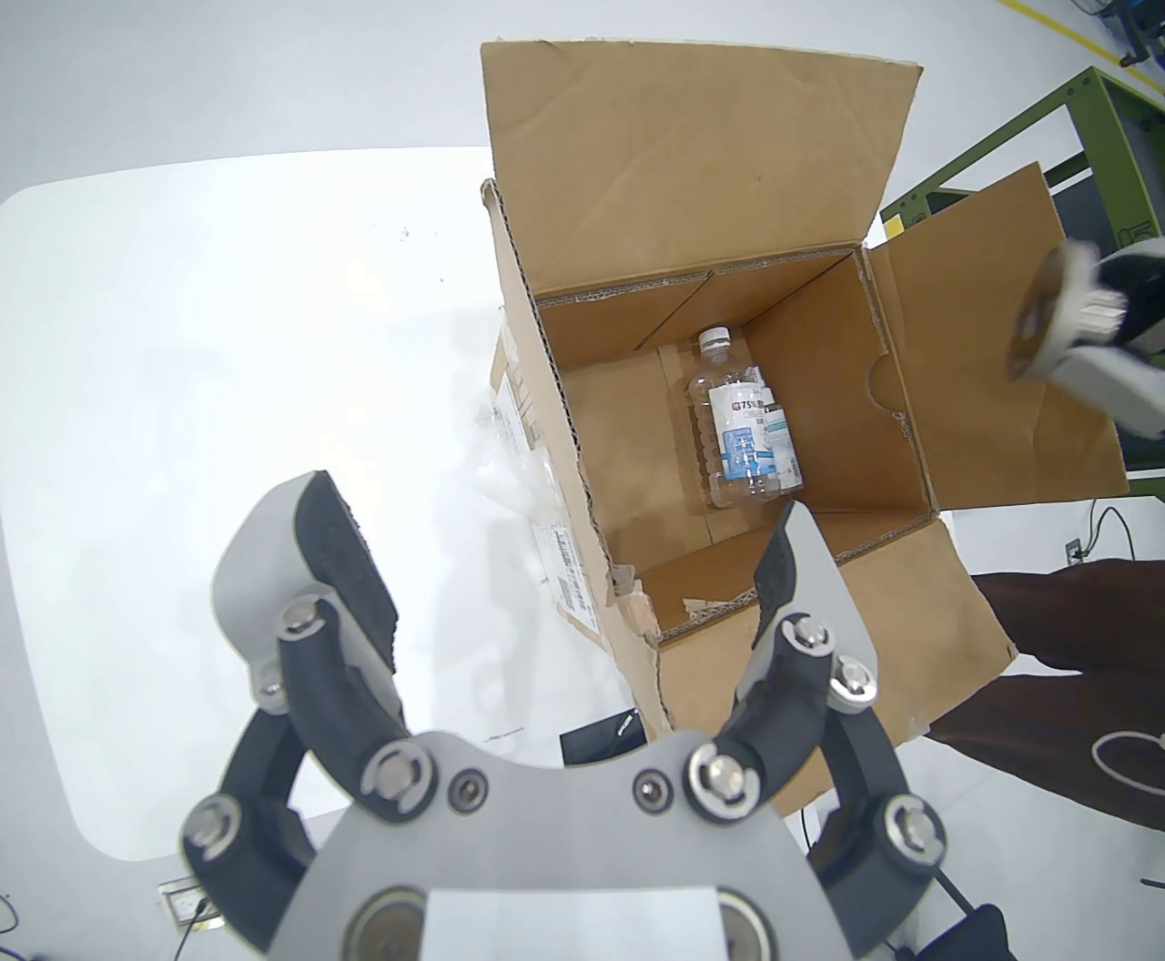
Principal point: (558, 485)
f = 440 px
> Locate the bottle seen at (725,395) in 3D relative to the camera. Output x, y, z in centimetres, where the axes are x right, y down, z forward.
15.5, -8.7, 42.0
